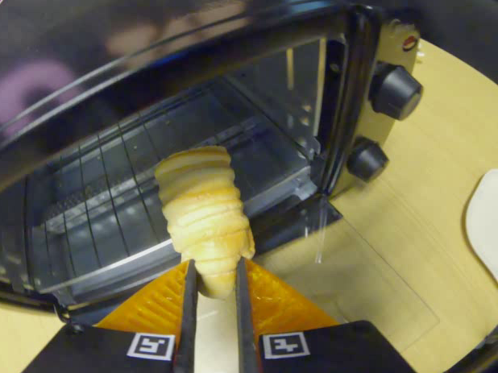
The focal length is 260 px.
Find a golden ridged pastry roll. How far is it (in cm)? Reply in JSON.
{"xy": [205, 212], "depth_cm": 14.6}
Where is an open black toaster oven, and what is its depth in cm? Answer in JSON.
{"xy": [150, 130], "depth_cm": 29.1}
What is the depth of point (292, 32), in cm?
8.2
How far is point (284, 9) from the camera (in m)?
0.08
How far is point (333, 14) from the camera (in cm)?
8.3
